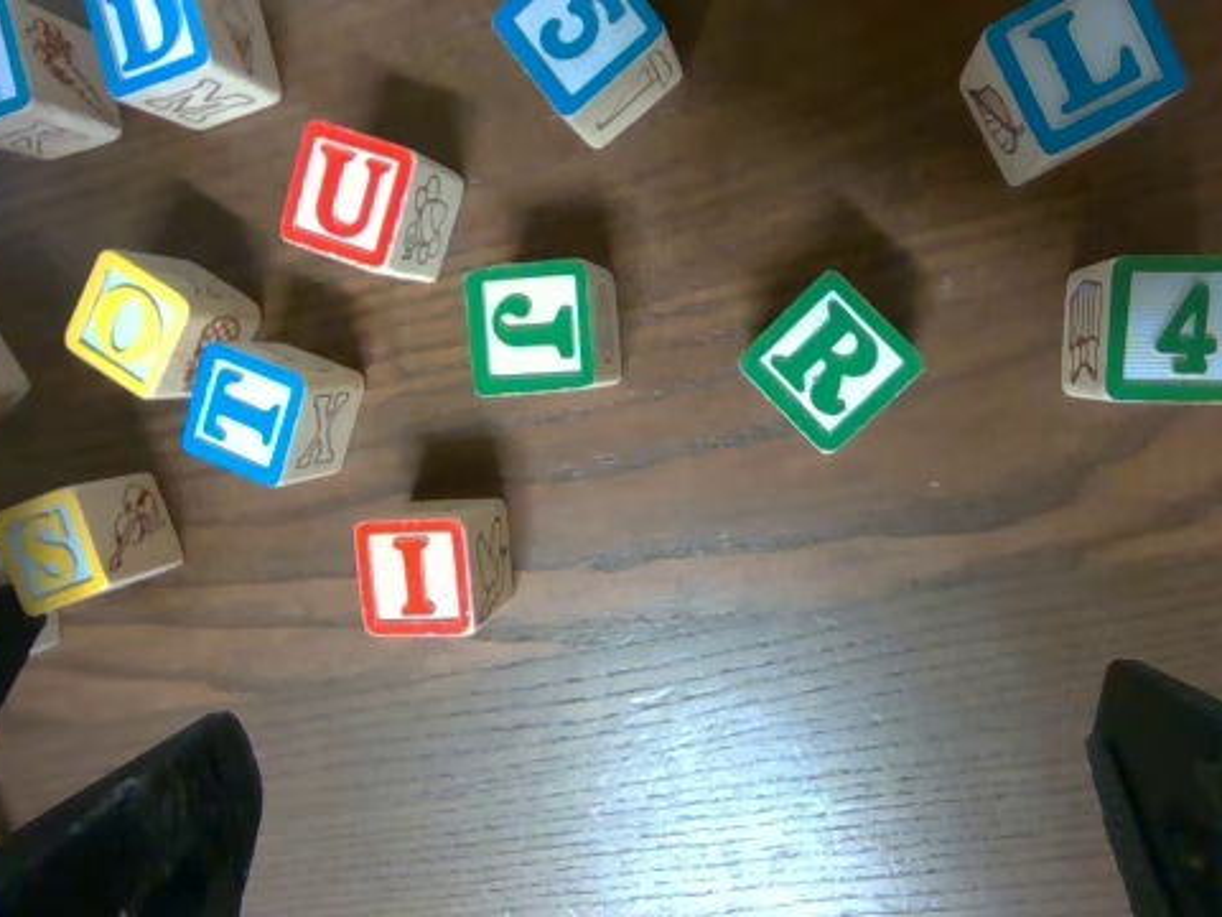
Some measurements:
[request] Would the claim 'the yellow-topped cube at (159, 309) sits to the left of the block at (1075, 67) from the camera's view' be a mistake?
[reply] no
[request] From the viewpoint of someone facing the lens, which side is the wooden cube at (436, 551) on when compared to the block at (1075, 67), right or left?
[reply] right
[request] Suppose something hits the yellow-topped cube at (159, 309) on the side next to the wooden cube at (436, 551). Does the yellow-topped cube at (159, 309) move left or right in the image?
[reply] left
